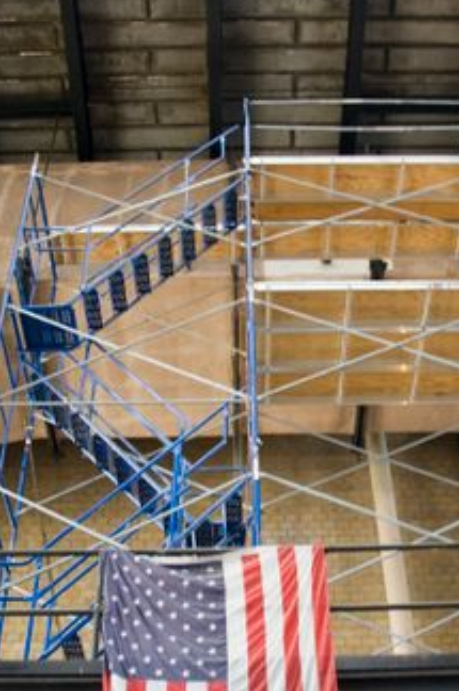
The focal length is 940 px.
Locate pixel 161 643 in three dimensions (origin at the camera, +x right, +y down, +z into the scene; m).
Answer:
(-0.51, 2.21, 6.78)

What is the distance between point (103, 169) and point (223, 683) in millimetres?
11253

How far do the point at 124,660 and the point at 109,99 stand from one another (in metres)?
12.4

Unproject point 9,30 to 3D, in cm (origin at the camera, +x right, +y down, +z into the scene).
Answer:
(-373, -531, 1653)

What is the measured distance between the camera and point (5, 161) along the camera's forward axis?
17586 mm

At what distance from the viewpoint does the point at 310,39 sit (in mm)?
16712

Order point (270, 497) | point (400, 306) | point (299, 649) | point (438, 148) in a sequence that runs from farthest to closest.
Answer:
point (438, 148) → point (270, 497) → point (400, 306) → point (299, 649)

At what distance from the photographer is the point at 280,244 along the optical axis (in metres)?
14.4

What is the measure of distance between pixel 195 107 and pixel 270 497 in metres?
7.21

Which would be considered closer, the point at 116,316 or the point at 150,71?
the point at 116,316

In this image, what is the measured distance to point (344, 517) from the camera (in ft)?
47.7

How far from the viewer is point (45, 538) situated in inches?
561

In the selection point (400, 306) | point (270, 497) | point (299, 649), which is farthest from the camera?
point (270, 497)

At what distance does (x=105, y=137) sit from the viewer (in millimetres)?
17499

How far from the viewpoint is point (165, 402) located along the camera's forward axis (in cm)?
1266

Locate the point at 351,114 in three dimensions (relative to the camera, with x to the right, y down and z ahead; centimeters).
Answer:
(218, -411, 1723)

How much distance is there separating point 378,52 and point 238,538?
10.2m

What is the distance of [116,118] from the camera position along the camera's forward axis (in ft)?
56.9

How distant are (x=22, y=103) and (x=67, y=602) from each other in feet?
29.3

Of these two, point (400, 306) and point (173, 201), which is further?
point (173, 201)

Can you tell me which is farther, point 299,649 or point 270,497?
point 270,497

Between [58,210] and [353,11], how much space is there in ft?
19.4

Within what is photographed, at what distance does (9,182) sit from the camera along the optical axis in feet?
51.6
